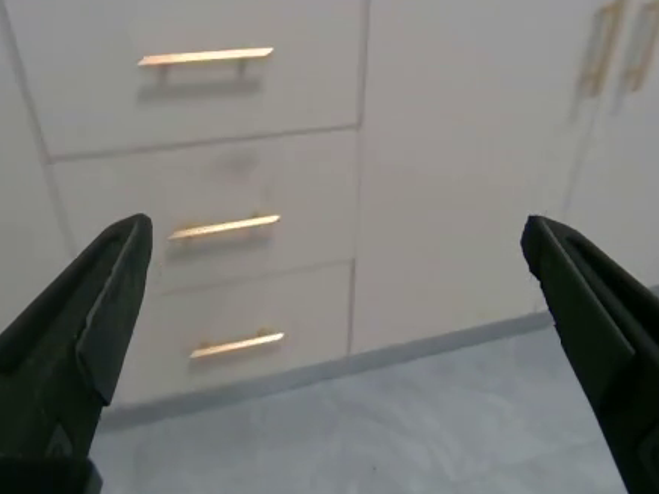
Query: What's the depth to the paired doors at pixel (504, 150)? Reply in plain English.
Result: The paired doors at pixel (504, 150) sits 0.792m from the camera.
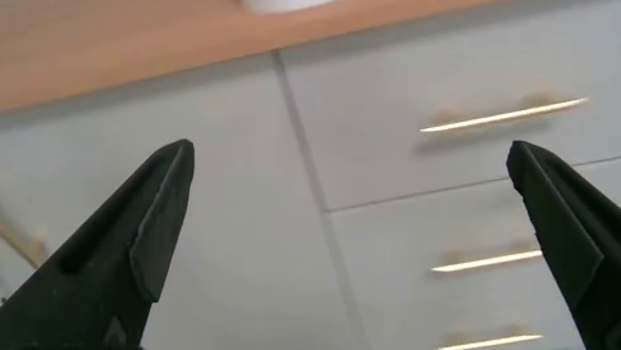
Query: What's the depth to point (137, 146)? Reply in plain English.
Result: Point (137, 146) sits 0.410m from the camera.
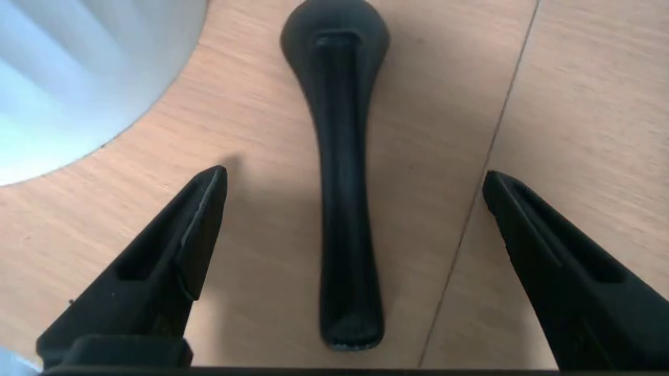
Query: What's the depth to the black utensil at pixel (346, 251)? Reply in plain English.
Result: The black utensil at pixel (346, 251) sits 0.128m from the camera.
